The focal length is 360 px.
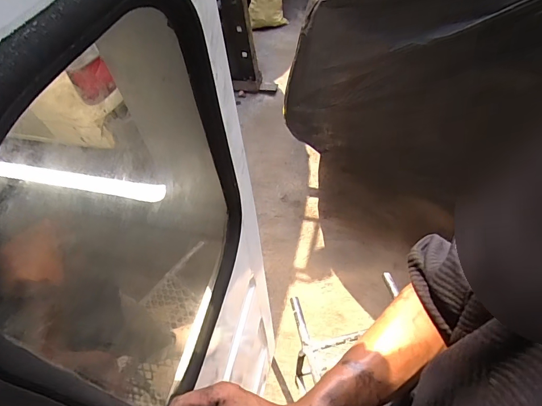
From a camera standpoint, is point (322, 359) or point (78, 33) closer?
point (78, 33)

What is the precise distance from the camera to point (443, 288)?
1.088 ft

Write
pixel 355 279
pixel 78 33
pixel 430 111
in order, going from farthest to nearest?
1. pixel 355 279
2. pixel 430 111
3. pixel 78 33

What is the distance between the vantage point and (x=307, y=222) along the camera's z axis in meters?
2.295

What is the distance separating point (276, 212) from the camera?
94.43 inches

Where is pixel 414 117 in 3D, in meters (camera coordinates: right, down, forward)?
(0.587, -0.349, 1.471)

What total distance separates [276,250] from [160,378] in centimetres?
103.0

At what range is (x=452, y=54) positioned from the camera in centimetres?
122.3

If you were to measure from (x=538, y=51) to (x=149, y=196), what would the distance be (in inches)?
52.25

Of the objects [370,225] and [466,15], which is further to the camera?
[370,225]

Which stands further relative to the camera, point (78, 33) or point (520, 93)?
point (520, 93)

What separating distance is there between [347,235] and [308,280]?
39.1 centimetres

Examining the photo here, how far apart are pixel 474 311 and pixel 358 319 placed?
1754 mm

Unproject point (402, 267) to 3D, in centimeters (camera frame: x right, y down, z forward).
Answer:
(73.7, 36.1, 205.1)

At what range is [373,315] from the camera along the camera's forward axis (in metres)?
1.928

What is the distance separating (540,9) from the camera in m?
1.079

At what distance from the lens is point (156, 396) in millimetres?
1254

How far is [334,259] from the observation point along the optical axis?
7.082 ft

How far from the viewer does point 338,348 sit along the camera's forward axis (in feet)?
4.238

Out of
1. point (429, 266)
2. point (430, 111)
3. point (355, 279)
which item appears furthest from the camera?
point (355, 279)

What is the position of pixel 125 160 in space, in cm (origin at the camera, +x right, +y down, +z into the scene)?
(-37.0, -10.9, 91.6)

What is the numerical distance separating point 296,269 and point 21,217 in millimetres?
1477

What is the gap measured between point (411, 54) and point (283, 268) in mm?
1315
